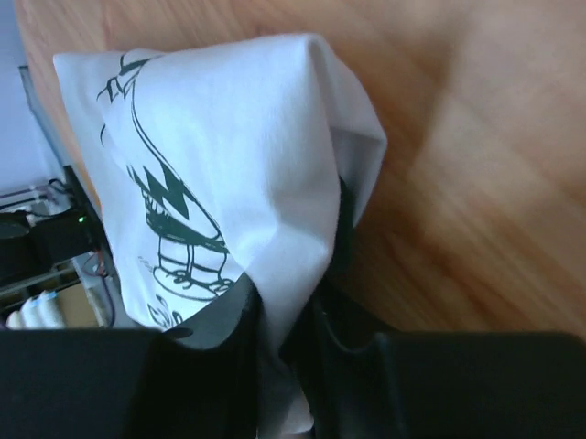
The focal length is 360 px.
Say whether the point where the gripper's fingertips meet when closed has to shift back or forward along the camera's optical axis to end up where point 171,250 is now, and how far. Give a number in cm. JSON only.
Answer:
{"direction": "forward", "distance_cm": 3.4}

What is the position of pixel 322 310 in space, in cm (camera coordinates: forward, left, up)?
(8.9, -0.8, -2.3)

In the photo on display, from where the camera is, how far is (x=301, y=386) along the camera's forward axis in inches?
4.45

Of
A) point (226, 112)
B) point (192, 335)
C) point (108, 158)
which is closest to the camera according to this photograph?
point (192, 335)

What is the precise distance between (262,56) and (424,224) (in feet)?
0.205

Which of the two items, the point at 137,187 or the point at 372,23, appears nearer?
the point at 372,23

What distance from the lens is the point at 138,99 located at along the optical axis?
0.137 m

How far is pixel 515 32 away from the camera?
69 mm

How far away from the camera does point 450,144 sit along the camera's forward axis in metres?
0.086

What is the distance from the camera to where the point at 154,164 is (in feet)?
0.507

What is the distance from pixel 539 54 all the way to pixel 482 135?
1.8 cm

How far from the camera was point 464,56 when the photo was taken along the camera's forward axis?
7.7 cm

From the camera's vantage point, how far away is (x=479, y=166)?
3.26 inches

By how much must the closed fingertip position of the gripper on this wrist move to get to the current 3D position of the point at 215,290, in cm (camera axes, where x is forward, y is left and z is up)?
(1.6, 3.3, -1.3)

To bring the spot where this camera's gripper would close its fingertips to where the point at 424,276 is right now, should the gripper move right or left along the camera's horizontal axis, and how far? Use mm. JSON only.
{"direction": "right", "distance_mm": 41}

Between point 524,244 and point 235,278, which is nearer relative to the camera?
point 524,244

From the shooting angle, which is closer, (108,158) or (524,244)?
(524,244)

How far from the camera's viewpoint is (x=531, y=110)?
0.071m

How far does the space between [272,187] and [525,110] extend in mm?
58

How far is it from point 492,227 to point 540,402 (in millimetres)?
64

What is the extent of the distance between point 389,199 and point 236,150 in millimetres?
47

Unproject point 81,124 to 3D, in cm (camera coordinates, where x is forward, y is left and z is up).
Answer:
(21.4, 12.7, 5.7)

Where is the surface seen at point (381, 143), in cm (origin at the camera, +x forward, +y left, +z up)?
(9.6, -2.5, 2.0)

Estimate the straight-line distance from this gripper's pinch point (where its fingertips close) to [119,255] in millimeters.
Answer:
149

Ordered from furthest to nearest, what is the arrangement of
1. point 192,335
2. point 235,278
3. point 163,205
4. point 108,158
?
point 108,158 → point 163,205 → point 235,278 → point 192,335

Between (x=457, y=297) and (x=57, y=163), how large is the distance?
666mm

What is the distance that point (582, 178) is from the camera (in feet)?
0.225
